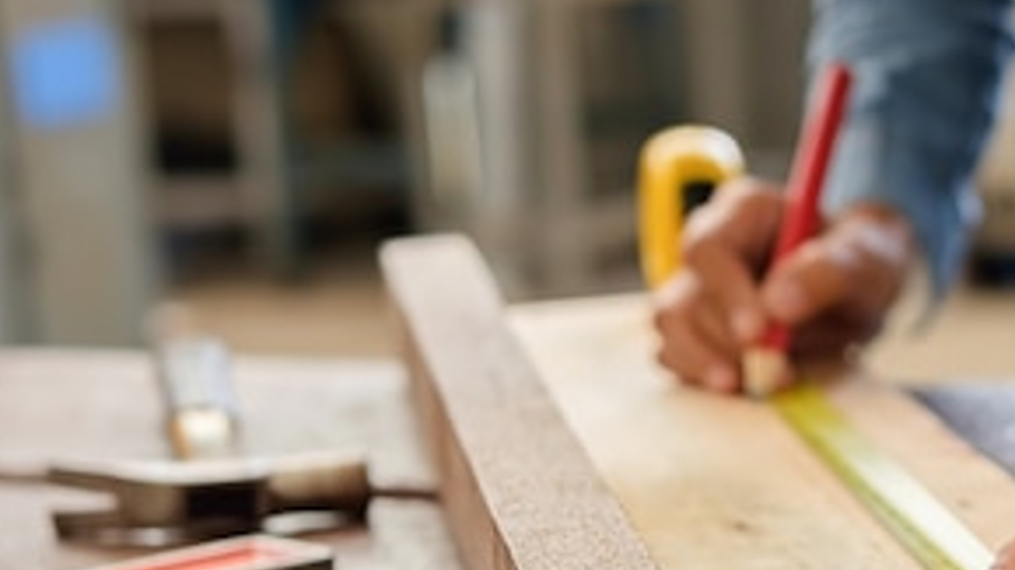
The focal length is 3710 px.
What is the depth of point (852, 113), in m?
1.76
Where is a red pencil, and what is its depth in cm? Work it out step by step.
Location: (799, 215)
Endpoints: (757, 393), (838, 64)
Span in pixels = √((838 - 757)² + (393 - 64)²) = 339 px
Actual span ≈ 15.4 cm
Depth = focal length × actual span / span in pixels = 3710 × 15.4 / 339 = 168.5 cm
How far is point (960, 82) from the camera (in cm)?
180.4
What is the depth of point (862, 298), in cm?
165.9
